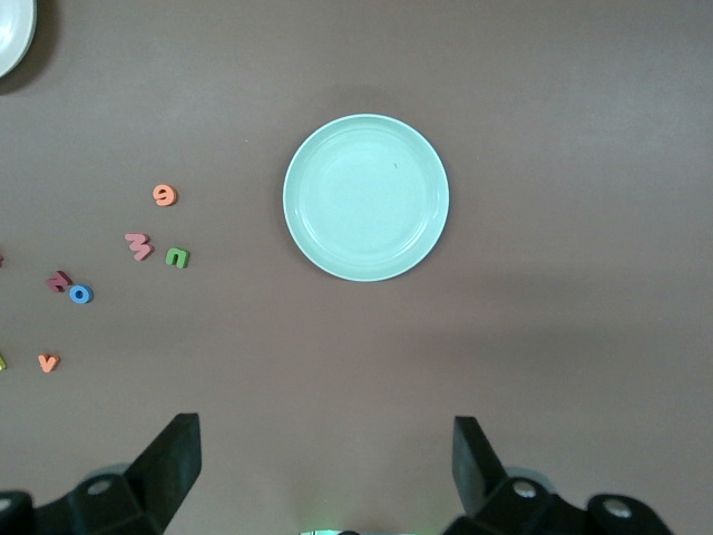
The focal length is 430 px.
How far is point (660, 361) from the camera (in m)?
0.586
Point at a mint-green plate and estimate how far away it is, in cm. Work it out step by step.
Position in the image: (364, 195)
Endpoints: (365, 115), (365, 281)
Size in pixels = 281 - 115 = 166 px
Physical size ≈ 19.9 cm
Depth = focal length × physical size / size in pixels = 430 × 19.9 / 166 = 51.5 cm
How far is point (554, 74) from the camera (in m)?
0.507
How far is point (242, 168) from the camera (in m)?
0.533
